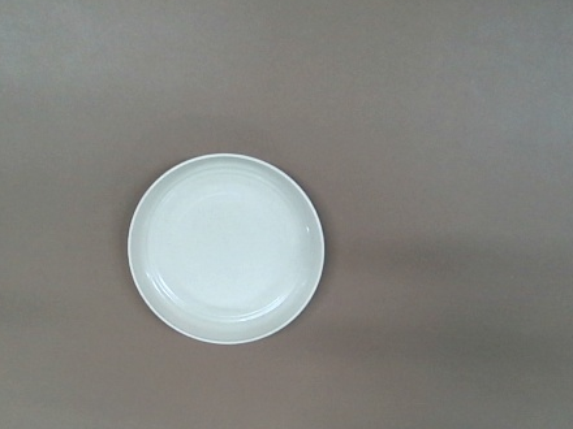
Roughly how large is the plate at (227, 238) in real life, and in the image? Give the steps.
Actual size ≈ 19.8 cm
Opposite edges: (128, 248), (323, 248)
Size in the image = 323 − 128 = 195 px
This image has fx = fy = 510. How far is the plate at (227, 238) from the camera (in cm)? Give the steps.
Distance = focal length × actual size ÷ size in the image = 510 × 19.8 ÷ 195 = 51.8 cm
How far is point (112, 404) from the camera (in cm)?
59.7
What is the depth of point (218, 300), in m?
0.550
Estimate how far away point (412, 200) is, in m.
0.516
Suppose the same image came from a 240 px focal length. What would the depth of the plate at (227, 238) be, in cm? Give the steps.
Distance = focal length × actual size ÷ size in the image = 240 × 19.8 ÷ 195 = 24.4 cm
